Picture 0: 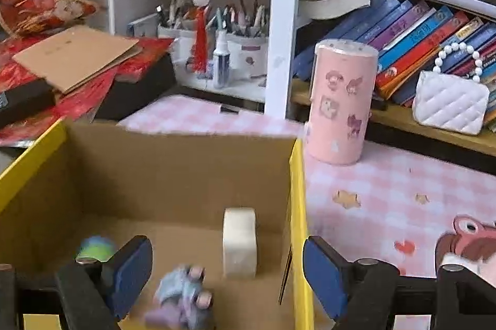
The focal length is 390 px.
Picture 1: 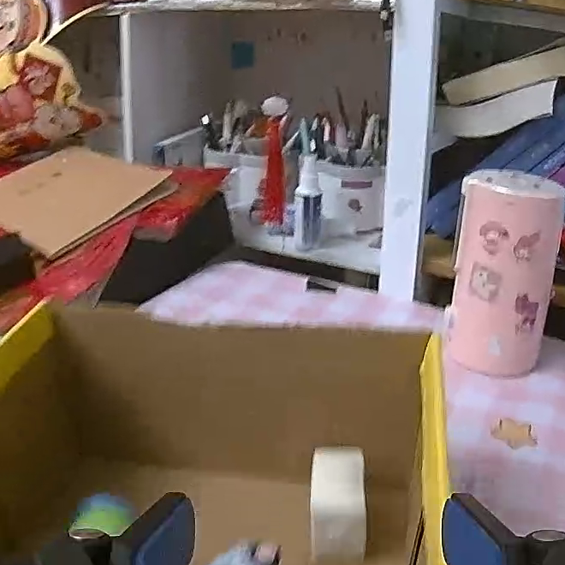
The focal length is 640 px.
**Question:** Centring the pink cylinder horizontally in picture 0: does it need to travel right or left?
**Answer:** left

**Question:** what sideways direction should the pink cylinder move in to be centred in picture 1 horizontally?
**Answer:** left

